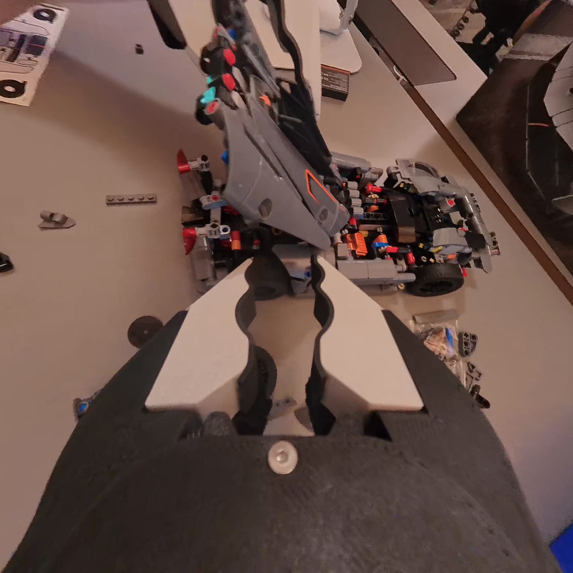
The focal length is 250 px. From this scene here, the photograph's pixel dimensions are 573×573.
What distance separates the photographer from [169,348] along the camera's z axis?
0.077m

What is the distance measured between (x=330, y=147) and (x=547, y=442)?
0.350m

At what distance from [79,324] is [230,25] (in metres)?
0.211

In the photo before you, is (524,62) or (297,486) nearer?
(297,486)

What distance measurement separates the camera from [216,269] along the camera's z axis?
0.593 ft

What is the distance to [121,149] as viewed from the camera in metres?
0.240

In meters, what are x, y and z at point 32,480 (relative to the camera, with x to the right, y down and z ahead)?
(-0.153, 0.116, 0.152)

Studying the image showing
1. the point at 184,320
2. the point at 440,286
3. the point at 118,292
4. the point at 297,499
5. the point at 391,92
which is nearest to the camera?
the point at 297,499

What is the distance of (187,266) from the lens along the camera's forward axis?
214 mm

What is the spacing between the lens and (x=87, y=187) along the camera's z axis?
8.70 inches

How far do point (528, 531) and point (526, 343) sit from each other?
28.1 centimetres

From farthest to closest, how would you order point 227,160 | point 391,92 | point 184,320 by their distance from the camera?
1. point 391,92
2. point 227,160
3. point 184,320

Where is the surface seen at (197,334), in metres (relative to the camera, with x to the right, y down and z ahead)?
(-0.029, 0.016, 0.083)

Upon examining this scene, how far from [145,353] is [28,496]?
168mm

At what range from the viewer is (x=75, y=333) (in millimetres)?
182

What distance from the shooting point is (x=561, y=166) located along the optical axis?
270 mm

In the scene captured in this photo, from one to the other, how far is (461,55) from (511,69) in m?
0.199

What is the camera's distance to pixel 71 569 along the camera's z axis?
0.037 metres

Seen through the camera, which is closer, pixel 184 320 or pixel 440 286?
pixel 184 320

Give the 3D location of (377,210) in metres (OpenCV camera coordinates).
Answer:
(0.082, -0.069, 0.228)

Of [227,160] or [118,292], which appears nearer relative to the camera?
[227,160]

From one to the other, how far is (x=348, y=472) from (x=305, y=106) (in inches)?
6.62

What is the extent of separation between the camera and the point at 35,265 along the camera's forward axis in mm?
192
